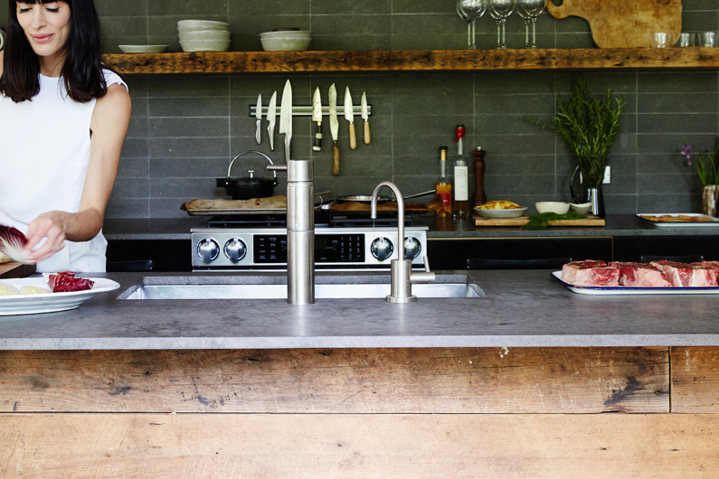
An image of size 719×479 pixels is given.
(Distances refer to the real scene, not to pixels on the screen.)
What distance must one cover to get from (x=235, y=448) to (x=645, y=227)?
234cm

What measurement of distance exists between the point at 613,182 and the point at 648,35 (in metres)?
0.65

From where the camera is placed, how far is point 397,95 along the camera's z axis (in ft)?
14.1

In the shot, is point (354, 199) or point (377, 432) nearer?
point (377, 432)

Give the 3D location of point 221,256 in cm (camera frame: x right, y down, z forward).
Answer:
(-52, 6, 367)

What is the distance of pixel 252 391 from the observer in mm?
1970

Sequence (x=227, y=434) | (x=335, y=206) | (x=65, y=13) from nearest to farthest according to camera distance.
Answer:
(x=227, y=434) → (x=65, y=13) → (x=335, y=206)

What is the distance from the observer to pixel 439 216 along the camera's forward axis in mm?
4126

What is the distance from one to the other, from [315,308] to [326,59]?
82.3 inches

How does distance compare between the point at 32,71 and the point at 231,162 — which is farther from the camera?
the point at 231,162

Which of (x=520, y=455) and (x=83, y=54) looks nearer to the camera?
(x=520, y=455)

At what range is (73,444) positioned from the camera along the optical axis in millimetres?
1969

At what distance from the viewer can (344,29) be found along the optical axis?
426cm

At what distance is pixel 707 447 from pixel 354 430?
70 cm

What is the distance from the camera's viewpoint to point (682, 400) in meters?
2.00

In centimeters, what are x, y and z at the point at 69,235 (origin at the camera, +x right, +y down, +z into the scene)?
(-66, -1, 220)

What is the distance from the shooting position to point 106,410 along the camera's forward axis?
1961 millimetres

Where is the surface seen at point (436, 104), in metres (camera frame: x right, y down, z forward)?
(0.34, -0.60, 4.32)

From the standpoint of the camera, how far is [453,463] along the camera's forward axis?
199 centimetres

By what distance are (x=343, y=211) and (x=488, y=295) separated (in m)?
1.81

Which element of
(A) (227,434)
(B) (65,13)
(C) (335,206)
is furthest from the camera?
(C) (335,206)

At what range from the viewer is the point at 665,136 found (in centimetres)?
437

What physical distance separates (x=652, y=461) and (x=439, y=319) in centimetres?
54
